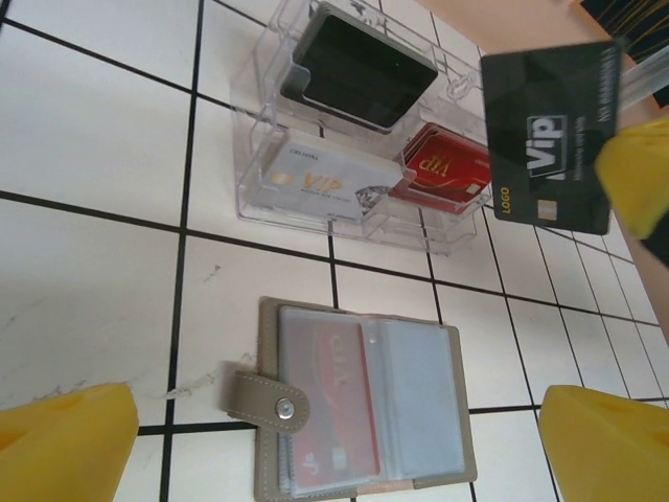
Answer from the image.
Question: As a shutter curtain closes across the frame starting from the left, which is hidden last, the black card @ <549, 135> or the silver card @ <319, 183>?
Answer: the black card

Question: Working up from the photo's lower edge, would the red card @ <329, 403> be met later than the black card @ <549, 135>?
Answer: no

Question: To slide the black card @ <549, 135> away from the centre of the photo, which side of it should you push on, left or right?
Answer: left

